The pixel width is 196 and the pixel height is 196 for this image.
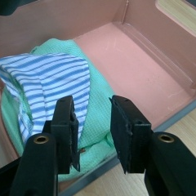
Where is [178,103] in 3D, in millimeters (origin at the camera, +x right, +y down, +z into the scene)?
(102, 7, 242)

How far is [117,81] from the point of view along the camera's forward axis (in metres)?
0.248

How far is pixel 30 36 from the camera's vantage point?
22.7 cm

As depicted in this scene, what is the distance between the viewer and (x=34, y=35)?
231 mm

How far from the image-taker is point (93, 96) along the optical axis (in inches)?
7.96

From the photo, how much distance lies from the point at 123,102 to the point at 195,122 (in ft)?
0.591

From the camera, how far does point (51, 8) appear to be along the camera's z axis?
0.216 metres

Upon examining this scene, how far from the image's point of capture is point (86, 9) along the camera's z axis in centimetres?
25.4

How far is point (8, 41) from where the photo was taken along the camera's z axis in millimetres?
212

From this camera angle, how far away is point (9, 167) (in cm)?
6.1

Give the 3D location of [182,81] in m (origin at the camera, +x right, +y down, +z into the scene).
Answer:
(0.115, -0.022, 0.258)

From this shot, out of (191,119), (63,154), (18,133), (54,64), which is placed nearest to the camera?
(63,154)

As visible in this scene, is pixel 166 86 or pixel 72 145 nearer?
pixel 72 145

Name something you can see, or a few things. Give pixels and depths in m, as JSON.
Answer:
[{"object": "basket floor", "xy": [133, 69], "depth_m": 0.261}, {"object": "striped cloth", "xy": [45, 75], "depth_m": 0.204}, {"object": "green cloth", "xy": [61, 47], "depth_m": 0.233}]

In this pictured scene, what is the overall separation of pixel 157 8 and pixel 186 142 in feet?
0.588

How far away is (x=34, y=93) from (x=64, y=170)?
0.417 feet

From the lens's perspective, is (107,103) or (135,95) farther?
(135,95)
